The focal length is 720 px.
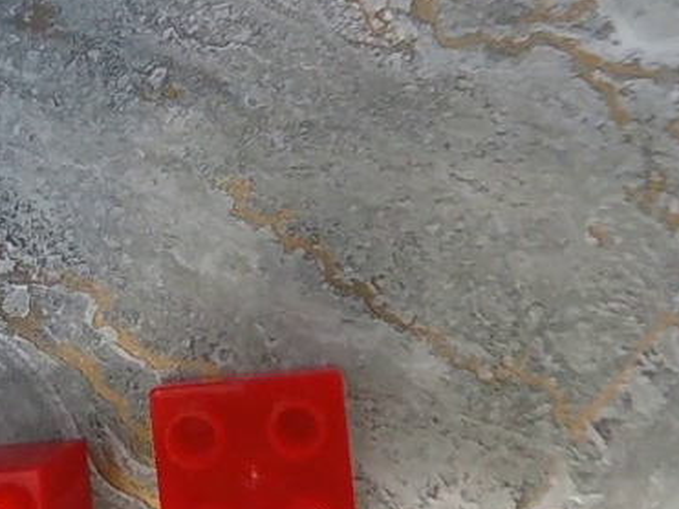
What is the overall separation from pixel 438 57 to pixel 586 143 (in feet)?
0.10

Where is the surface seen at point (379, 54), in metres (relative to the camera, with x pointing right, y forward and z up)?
(0.007, 0.125, 0.034)

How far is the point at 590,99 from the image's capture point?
12.5cm

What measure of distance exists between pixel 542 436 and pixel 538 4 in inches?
2.93

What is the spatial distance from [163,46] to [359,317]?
0.06 meters

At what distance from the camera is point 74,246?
124 mm

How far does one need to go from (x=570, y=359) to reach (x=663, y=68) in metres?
0.05

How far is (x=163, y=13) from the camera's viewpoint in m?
0.12

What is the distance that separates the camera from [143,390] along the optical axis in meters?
0.12

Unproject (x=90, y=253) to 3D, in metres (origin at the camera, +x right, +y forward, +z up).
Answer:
(-0.044, 0.124, 0.000)

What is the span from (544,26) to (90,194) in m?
0.08

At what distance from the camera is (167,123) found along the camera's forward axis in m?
0.12

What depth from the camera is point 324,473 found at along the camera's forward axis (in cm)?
11.2

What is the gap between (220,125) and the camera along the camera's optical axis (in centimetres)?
12.4

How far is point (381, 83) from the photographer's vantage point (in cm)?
12.5

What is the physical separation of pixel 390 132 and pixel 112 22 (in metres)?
0.05

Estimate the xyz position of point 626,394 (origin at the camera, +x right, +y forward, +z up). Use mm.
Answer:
(50, 124, -24)

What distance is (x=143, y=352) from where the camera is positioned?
0.12 m
